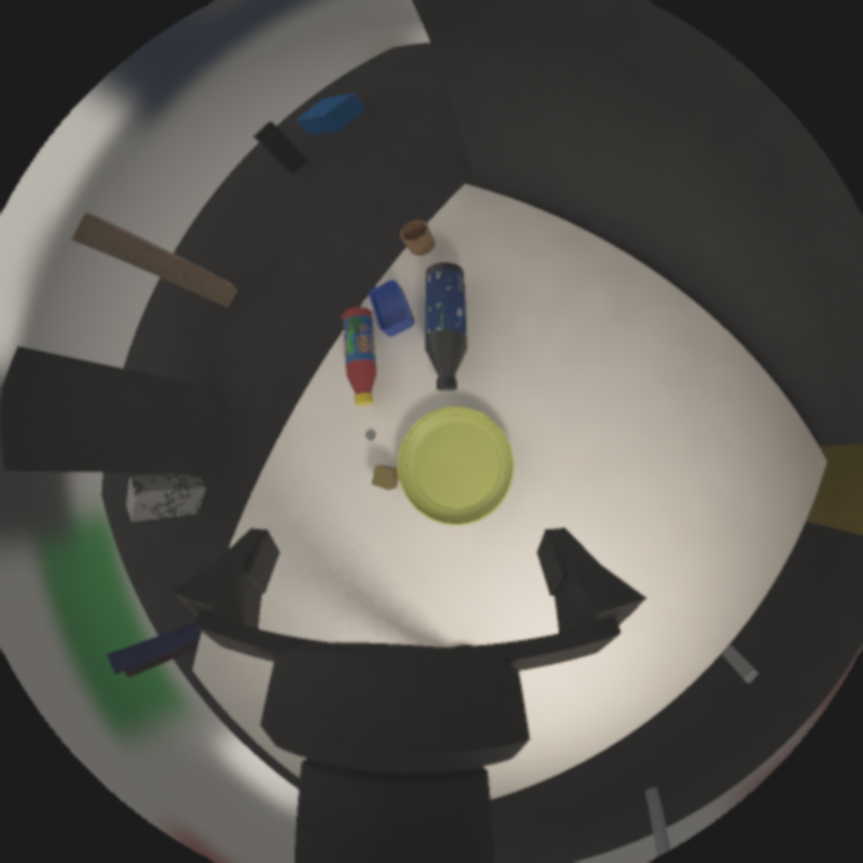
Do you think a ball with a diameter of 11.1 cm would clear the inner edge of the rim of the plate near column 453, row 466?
Yes
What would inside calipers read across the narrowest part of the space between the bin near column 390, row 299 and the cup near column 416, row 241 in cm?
6.9 cm
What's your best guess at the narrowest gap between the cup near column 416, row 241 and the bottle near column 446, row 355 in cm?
7.1 cm
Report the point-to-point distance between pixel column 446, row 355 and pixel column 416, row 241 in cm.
22.4 cm
